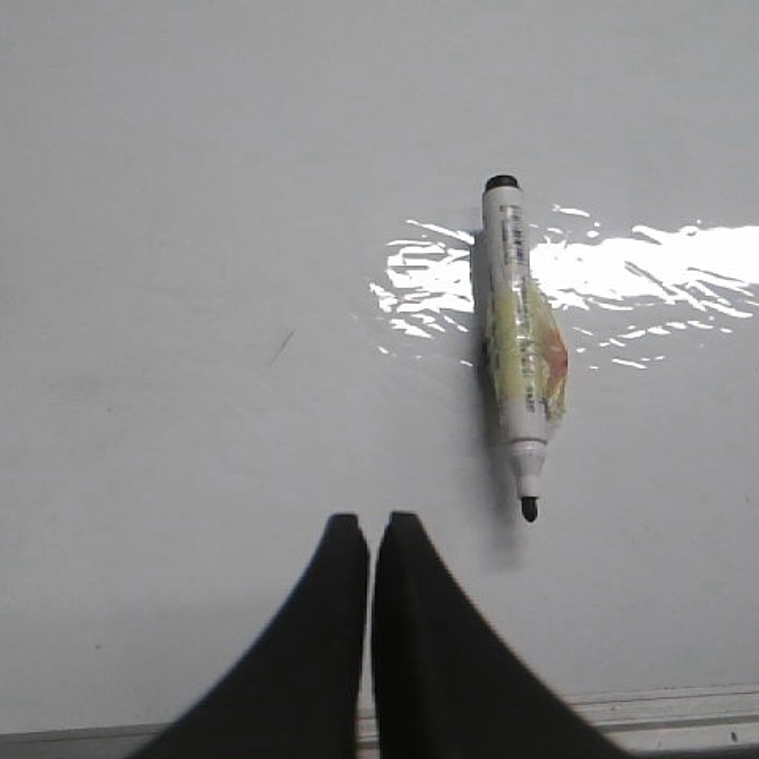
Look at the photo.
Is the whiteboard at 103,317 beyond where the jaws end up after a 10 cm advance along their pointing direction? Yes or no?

yes

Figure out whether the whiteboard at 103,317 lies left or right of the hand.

Pretty sure it's left.

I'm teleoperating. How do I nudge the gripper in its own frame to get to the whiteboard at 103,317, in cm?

It's 10.0 cm left, 2.2 cm down and 18.7 cm forward.

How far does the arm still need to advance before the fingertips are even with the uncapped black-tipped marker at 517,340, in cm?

15.4 cm.

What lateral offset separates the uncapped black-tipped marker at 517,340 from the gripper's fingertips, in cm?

That's 5.3 cm right.

